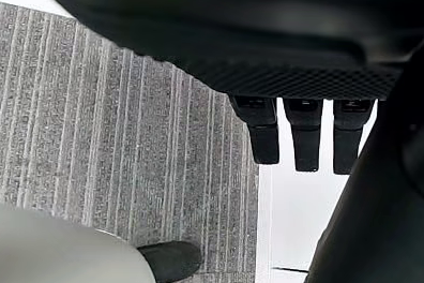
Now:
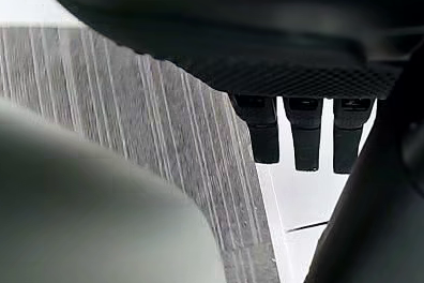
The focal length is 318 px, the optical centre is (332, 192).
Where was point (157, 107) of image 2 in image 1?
[179, 120]
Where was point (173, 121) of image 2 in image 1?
[190, 136]
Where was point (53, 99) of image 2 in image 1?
[81, 91]
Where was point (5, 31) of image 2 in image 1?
[53, 19]
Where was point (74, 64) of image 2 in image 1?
[110, 64]
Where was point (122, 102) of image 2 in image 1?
[146, 108]
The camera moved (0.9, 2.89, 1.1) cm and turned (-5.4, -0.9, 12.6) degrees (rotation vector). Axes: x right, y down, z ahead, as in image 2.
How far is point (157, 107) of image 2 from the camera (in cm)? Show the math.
Match in image 1: (179, 120)
Lens distortion: small
Corrected for the turn = (179, 120) rotated by (5.4, 0.9, -12.6) degrees = (167, 124)
Shift in y = 124 − 107 = 17 px
Pixels from centre = 124 − 192 = -68 px
Depth = (focal length × move down − pixels from centre × move ahead) / shift = (318 × 2.89 − (-68) × 1.1) / 17 = (919.02 − (-74.8)) / 17 = 993.82 / 17 = 58.5 cm
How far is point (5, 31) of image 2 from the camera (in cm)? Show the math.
Match in image 1: (53, 19)
Lens distortion: too large to triangulate
Estimated depth ≈ 51.0 cm
